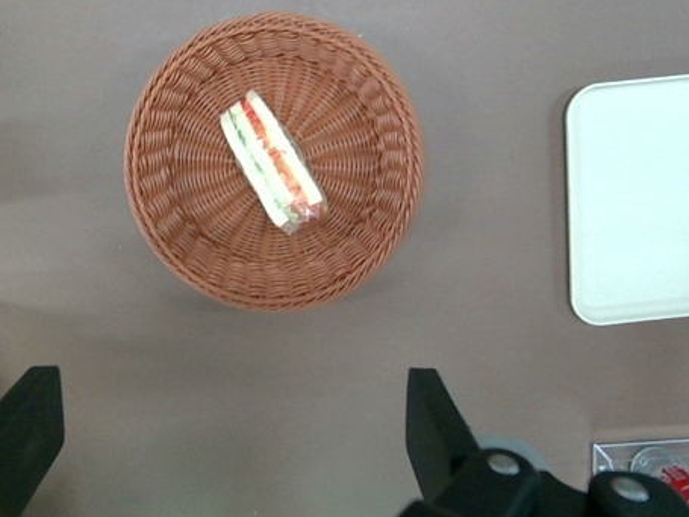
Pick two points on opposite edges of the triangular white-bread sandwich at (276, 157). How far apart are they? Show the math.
Physical span ≈ 5.1 cm
Edges: (246, 176), (294, 147)
Apparent span = √((294 − 246)² + (176 − 147)²) = 56 px
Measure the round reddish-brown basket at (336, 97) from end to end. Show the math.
Physical span ≈ 29.2 cm
Edges: (169, 57), (379, 267)
Apparent span = √((379 − 169)² + (267 − 57)²) = 297 px
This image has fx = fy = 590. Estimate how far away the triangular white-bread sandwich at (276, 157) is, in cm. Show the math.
Depth = focal length × physical span ÷ apparent span = 590 × 5.1 ÷ 56 = 53.7 cm
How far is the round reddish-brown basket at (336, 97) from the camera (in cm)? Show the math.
Depth = focal length × physical span ÷ apparent span = 590 × 29.2 ÷ 297 = 58.0 cm
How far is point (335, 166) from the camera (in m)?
0.618
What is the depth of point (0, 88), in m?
0.622
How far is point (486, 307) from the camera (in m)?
0.655
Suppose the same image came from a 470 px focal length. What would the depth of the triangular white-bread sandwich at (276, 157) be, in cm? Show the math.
Depth = focal length × physical span ÷ apparent span = 470 × 5.1 ÷ 56 = 42.8 cm
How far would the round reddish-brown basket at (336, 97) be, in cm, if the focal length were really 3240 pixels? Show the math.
Depth = focal length × physical span ÷ apparent span = 3240 × 29.2 ÷ 297 = 318.5 cm
